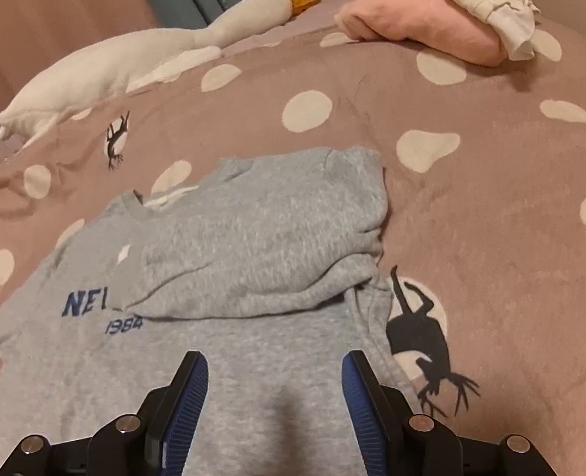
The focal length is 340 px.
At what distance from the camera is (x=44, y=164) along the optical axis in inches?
20.35

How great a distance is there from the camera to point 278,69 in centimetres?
46.4

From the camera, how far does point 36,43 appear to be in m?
0.94

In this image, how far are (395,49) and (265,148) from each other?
23.2cm

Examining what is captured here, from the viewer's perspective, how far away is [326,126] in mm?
390

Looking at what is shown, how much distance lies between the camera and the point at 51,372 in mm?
249

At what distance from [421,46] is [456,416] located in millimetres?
452

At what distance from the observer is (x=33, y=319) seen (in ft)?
1.06

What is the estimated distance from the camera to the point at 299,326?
20.3 cm

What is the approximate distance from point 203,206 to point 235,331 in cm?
17.5

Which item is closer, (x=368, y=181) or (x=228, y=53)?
(x=368, y=181)

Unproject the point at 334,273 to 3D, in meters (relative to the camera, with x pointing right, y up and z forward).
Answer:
(0.027, -0.023, 0.220)

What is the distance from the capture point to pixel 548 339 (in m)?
0.15

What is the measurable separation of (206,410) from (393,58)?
45.4 cm

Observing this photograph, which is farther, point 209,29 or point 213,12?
point 213,12

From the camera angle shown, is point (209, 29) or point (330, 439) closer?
point (330, 439)

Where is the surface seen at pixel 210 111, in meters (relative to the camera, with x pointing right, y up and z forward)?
(-0.119, 0.189, 0.467)

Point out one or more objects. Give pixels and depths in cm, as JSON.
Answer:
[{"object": "white goose plush", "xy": [148, 54], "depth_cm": 63.5}, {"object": "small grey sweatshirt", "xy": [224, 363], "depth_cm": 20.1}, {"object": "dotted mauve bedcover", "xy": [527, 202], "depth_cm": 21.7}]
